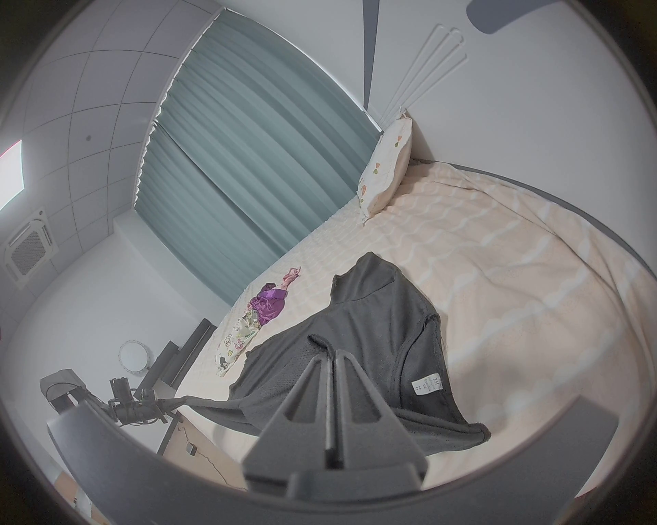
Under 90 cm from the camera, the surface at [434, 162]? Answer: yes
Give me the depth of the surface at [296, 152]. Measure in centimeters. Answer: 143.7 cm
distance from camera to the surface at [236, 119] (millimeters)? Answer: 1285 mm
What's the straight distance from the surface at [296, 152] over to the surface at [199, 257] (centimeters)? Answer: 208.5 cm
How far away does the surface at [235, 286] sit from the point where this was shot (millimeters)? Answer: 2492 mm
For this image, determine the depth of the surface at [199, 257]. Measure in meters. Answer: 2.315 m
